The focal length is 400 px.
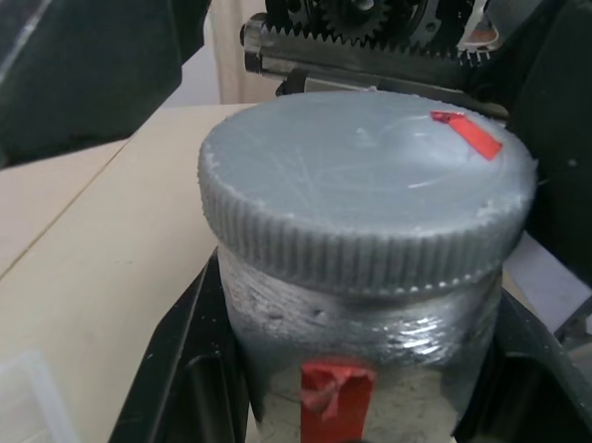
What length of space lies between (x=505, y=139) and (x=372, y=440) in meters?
0.05

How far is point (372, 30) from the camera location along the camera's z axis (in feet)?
0.32

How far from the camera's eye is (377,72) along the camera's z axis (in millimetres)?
99

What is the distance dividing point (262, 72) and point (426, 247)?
78 mm

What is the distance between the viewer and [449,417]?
63mm

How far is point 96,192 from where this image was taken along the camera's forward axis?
16.60 inches

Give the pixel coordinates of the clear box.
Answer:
(17, 408)

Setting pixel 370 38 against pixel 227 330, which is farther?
pixel 370 38

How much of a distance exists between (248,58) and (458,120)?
0.07m

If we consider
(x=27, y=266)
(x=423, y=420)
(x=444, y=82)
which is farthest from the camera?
(x=27, y=266)

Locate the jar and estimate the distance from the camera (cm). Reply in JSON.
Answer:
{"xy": [276, 353], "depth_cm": 5.8}

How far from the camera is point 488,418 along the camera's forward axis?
0.06 meters

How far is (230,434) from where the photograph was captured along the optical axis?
0.218ft

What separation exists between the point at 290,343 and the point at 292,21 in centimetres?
8.2

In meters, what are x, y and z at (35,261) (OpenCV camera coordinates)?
(-0.219, 0.034, 0.327)

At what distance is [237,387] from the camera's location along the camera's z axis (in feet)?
0.21

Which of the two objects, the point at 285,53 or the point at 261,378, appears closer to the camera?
the point at 261,378

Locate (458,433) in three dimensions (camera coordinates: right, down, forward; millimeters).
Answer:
(28, 37, 67)

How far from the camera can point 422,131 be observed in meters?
0.06
